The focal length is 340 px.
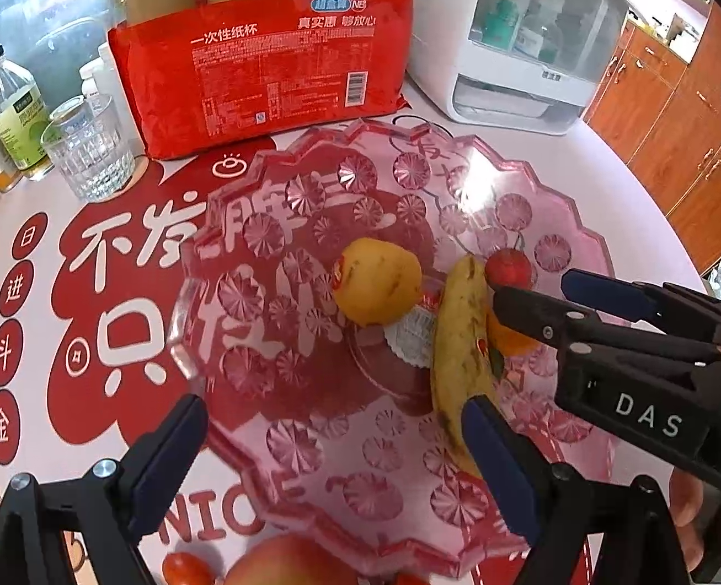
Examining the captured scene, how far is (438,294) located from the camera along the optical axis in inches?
9.34

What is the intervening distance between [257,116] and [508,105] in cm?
30.7

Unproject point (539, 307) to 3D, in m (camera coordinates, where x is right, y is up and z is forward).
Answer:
(0.072, -0.005, 0.123)

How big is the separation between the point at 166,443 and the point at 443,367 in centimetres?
14.4

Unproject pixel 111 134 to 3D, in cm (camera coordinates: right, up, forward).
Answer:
(-23.5, 15.9, 23.6)

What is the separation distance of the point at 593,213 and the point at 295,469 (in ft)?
1.339

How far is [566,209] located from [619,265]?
6.18 inches

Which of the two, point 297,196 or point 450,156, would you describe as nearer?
point 297,196

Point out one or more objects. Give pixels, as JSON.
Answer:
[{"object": "pink glass fruit plate", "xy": [245, 199]}]

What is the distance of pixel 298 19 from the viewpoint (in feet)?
0.697

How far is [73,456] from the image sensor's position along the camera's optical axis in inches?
5.72

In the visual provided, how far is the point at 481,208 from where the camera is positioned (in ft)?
0.809

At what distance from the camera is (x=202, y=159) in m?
0.291

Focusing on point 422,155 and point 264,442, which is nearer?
point 264,442

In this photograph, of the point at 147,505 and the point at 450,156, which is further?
the point at 450,156

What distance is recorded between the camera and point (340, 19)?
0.741 feet

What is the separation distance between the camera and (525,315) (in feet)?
0.423

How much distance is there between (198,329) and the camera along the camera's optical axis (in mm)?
139
